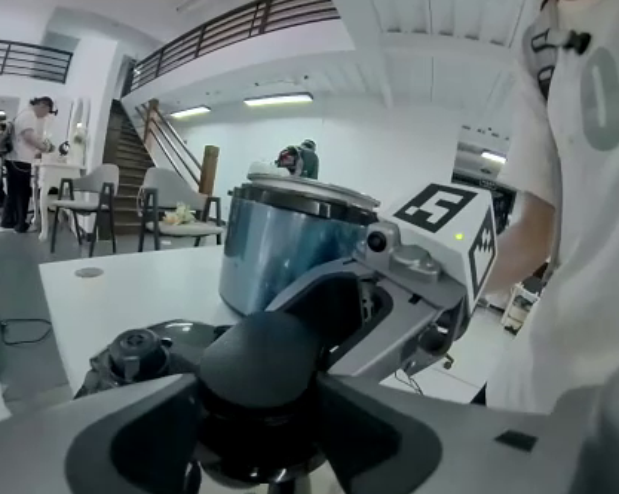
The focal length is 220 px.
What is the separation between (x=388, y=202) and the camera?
10.252 feet

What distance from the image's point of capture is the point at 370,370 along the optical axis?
0.12 m

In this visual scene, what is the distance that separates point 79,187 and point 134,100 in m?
3.79

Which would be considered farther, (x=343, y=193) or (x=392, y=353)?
(x=343, y=193)

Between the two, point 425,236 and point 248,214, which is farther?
point 248,214

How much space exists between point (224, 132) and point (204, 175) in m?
1.81

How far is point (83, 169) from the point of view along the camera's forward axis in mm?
1474

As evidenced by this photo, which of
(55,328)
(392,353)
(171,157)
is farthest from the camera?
(171,157)

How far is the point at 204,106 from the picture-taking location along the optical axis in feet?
11.77

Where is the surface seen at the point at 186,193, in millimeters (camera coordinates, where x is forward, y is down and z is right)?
(1365, -386, -818)

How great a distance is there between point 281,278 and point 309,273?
77 millimetres

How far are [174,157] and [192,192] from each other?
2526 mm

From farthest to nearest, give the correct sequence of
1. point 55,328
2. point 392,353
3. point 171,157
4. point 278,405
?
point 171,157 > point 55,328 > point 392,353 > point 278,405

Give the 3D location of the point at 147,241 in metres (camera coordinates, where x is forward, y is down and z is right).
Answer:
(1.851, -0.093, -1.580)

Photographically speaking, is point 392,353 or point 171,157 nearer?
point 392,353

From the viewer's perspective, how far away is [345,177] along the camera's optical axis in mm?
3296

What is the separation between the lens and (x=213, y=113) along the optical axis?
400.7cm

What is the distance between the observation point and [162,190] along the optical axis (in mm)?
1207

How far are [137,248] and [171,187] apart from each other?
0.96m

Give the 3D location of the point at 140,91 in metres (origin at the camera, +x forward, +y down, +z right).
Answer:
(3.321, -3.367, -3.208)

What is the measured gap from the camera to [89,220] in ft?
5.06

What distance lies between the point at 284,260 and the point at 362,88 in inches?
142.17

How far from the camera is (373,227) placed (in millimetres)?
194
